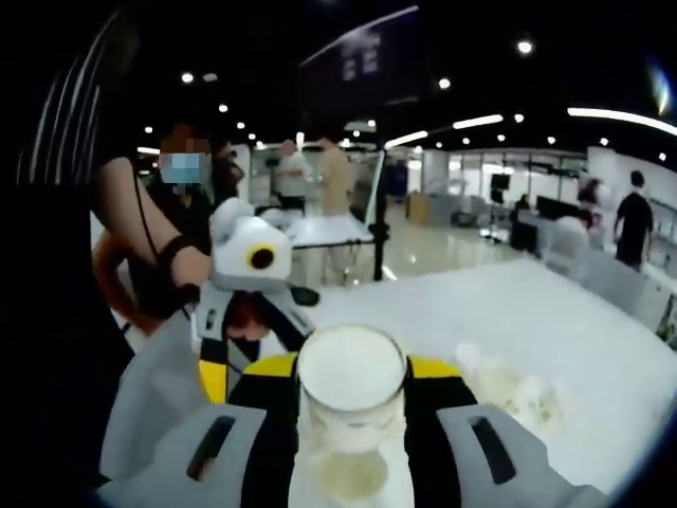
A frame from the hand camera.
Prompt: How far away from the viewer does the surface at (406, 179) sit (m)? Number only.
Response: 5.08

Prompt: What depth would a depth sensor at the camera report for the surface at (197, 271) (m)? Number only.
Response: 0.21

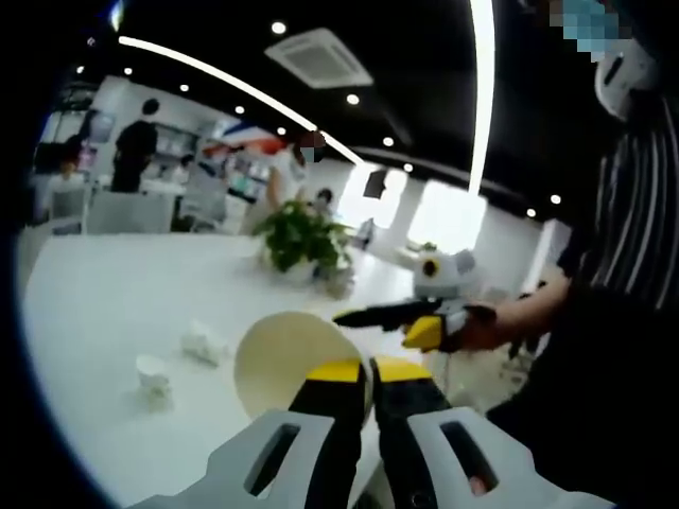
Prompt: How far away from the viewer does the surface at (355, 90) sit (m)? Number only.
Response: 2.73

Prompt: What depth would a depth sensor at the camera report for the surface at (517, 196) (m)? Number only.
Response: 3.88

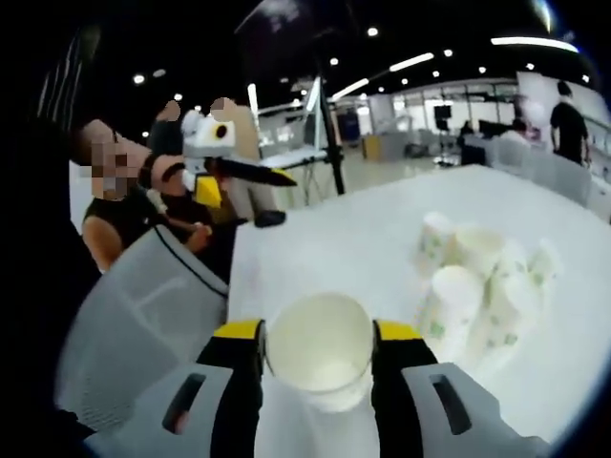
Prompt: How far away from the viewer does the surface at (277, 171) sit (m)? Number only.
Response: 0.32

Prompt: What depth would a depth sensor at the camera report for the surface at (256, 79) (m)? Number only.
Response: 3.48

